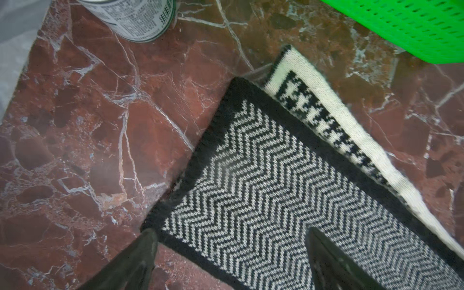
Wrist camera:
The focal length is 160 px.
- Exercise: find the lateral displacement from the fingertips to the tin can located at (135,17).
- 7.8 cm left
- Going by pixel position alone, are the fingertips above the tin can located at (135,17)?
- no
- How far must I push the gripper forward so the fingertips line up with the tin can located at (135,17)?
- approx. 10.0 cm
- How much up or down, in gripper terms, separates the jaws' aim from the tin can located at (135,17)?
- 11.5 cm up
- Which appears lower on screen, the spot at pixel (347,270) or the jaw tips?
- the spot at pixel (347,270)
